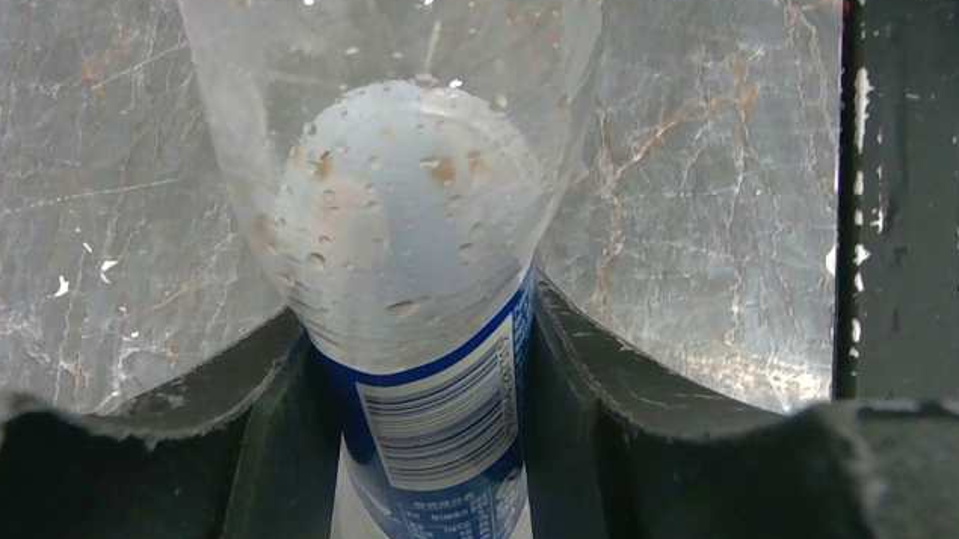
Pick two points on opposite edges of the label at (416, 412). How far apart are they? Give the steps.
Real span ≈ 2.9 cm
Endpoints: (343, 412), (521, 412)
Apparent span = 521 − 343 = 178 px
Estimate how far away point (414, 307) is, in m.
0.08
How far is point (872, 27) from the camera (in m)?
0.31
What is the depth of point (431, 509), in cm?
10.9
